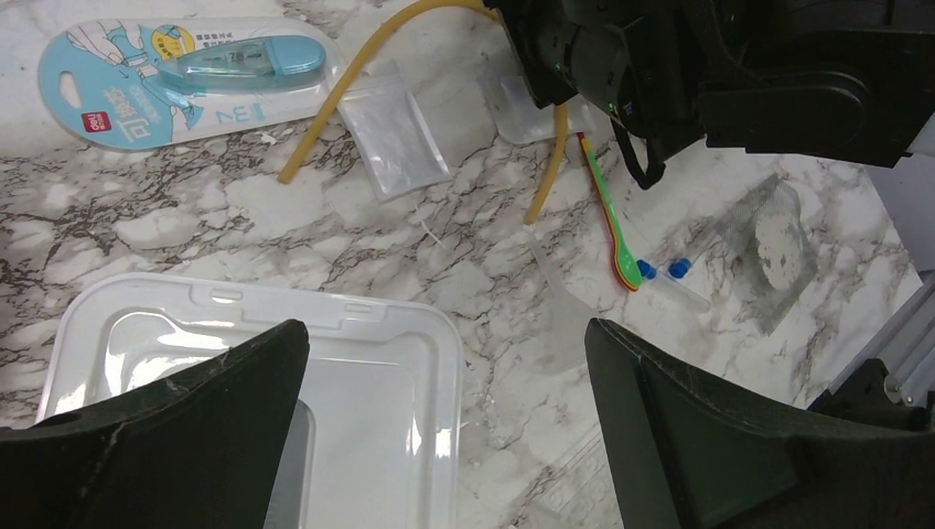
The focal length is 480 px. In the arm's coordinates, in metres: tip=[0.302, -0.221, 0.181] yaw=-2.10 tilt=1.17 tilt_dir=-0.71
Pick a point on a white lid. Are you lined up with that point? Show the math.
White lid: at (150, 322)
Going straight down, the gripper lands at: (357, 363)
Gap right in the picture ≈ -0.109 m
Gap up in the picture ≈ 0.018 m
Picture right, in the arm's axes = (cos(yaw), sin(yaw)) = (cos(-2.10), sin(-2.10)) = (-0.505, -0.863)
Picture up, in the arm's axes = (-sin(yaw), cos(yaw)) = (0.863, -0.505)
Move = gap right × picture right + gap up × picture up = -0.109 × (-0.505, -0.863) + 0.018 × (0.863, -0.505) = (0.071, 0.085) m
Target = tip + move = (0.302, -0.221) + (0.071, 0.085) = (0.373, -0.136) m
Distance to move = √(0.071² + 0.085²) = 0.111 m
Lined up (within 0.02 m)? 0.111 ≥ 0.02, so no
